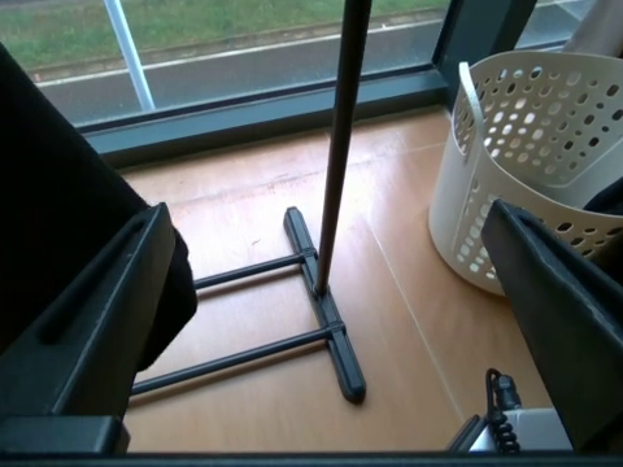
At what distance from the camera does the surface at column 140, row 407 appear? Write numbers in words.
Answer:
seven hundred nine millimetres
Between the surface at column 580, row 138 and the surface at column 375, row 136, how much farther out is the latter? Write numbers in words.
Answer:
two hundred thirty-three millimetres
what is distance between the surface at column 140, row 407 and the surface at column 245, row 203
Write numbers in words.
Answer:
four hundred seventy-three millimetres
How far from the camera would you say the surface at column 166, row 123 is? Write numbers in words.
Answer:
one thousand fifteen millimetres
